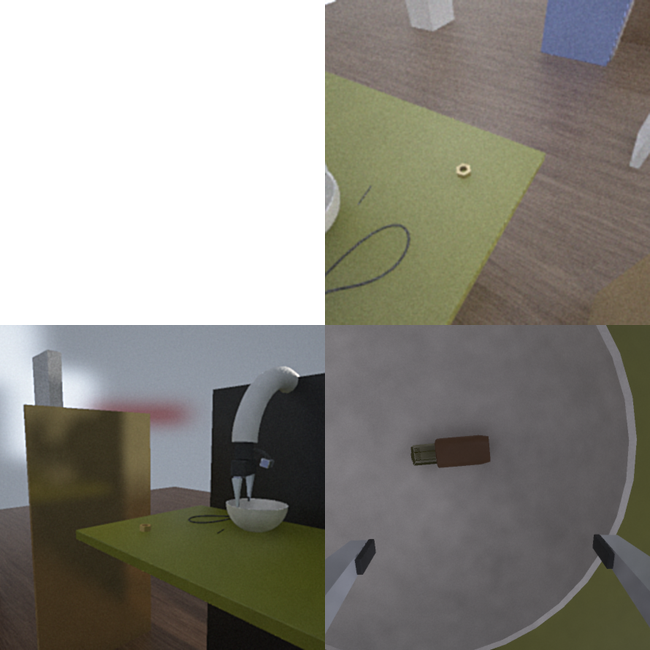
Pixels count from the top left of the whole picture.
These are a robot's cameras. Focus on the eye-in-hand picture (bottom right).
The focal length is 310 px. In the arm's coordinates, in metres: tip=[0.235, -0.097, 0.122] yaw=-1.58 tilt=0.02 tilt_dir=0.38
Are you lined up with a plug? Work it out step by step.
Plug: at (453, 451)
Where the gripper would land: (483, 486)
Gap right in the image ≈ -0.018 m
Gap up in the image ≈ 0.026 m
Image right, in the arm's axes = (cos(yaw), sin(yaw)) = (cos(-1.58), sin(-1.58)) = (-0.009, -1.000)
Image up, in the arm's axes = (-sin(yaw), cos(yaw)) = (1.000, -0.009)
Move = gap right × image right + gap up × image up = -0.018 × (-0.009, -1.000) + 0.026 × (1.000, -0.009) = (0.026, 0.018) m
Target = tip + move = (0.235, -0.097) + (0.026, 0.018) = (0.261, -0.079) m
Distance to move = √(0.026² + 0.018²) = 0.032 m
Lined up (within 0.02 m)? 0.032 ≥ 0.02, so no
